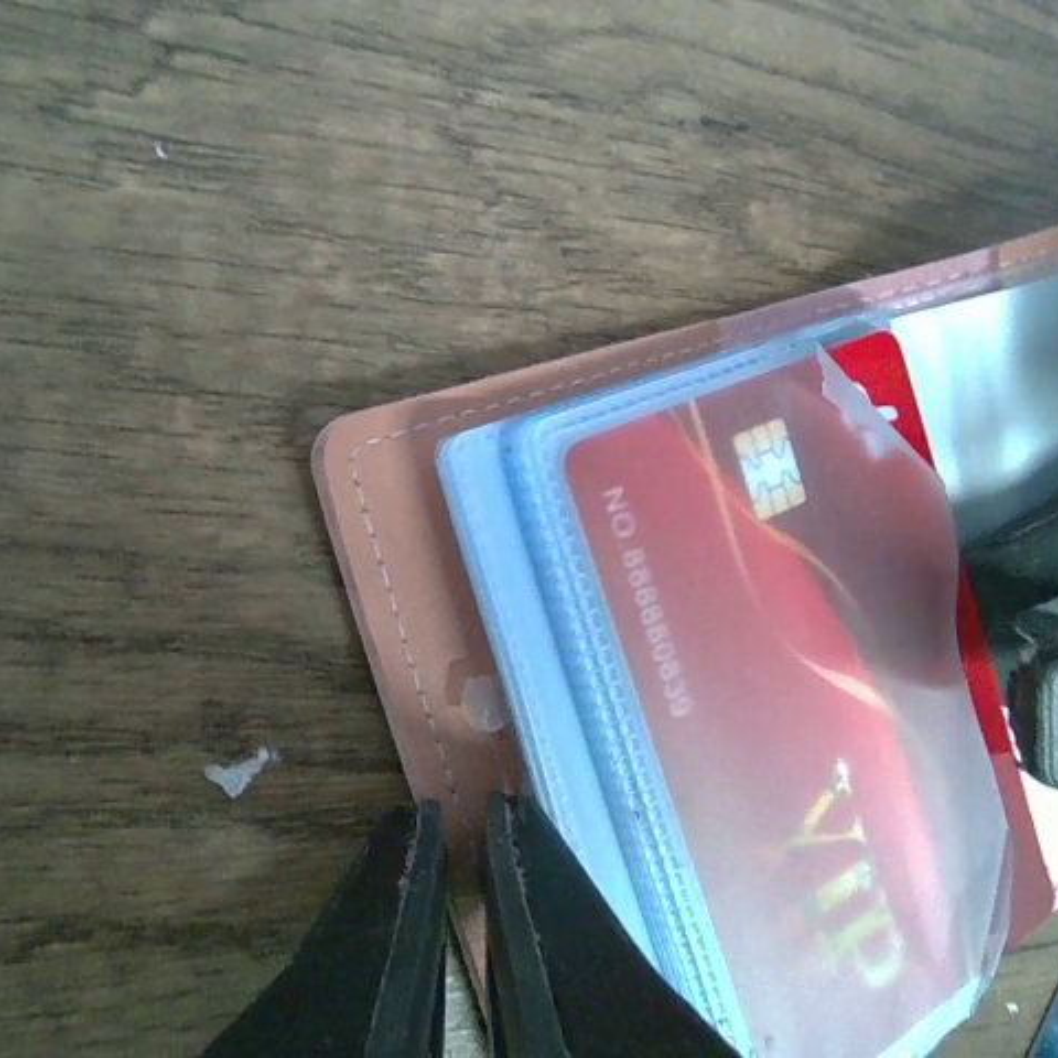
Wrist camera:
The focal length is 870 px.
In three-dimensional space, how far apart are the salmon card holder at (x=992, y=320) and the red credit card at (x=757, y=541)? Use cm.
5.7 centimetres.

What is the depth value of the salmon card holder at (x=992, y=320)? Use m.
0.124 metres.

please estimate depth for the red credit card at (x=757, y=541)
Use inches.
4.0 inches.

